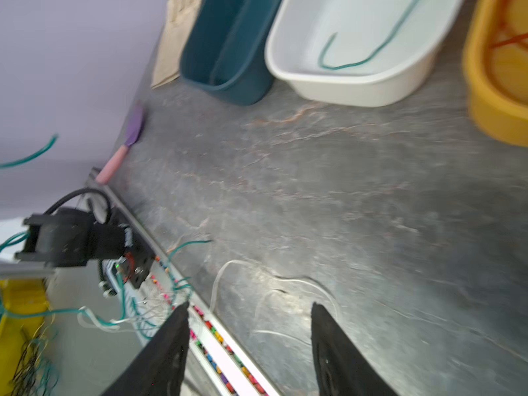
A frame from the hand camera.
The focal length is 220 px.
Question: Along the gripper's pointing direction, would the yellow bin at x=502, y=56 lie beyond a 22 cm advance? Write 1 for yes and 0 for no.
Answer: 0

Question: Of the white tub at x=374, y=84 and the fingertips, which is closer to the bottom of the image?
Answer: the fingertips

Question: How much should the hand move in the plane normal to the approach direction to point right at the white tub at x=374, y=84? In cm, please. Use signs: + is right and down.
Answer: (+10.6, -7.7)

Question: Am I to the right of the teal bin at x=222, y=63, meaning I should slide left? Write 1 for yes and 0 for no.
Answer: 1

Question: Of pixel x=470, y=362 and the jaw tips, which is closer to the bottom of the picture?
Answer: pixel x=470, y=362

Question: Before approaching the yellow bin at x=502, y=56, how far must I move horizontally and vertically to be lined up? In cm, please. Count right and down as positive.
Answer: (+20.9, -9.7)

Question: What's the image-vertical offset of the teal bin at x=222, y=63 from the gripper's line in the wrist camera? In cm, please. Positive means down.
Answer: -9.7

